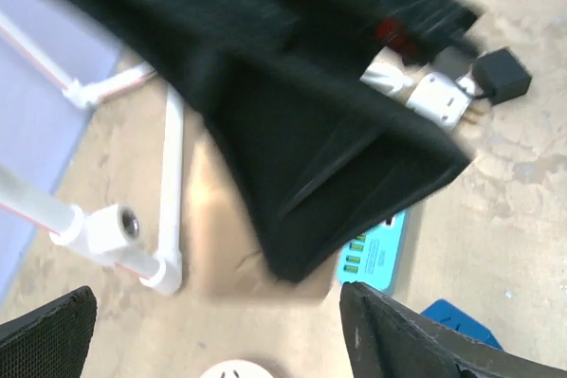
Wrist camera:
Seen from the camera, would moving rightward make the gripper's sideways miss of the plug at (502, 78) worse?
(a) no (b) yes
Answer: a
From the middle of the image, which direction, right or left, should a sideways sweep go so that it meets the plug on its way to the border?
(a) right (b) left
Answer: a
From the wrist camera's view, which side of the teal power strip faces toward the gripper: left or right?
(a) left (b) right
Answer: a
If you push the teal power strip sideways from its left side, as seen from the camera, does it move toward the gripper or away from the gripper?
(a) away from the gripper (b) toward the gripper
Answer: a
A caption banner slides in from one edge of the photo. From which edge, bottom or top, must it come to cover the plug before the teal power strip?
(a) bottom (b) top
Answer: b
